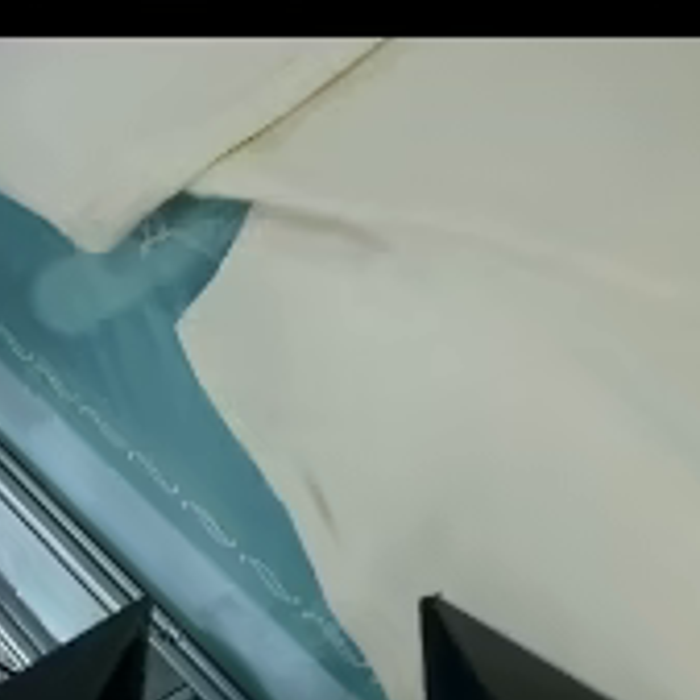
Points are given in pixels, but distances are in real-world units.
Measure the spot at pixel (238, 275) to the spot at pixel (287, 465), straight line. The distance is about 2.7 in.
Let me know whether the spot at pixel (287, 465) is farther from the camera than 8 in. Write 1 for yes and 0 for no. 1
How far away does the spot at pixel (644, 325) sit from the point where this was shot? Approximately 8.7 in.
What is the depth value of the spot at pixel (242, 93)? Around 11.2 in.
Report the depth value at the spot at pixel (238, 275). Looks like 12.5 in.
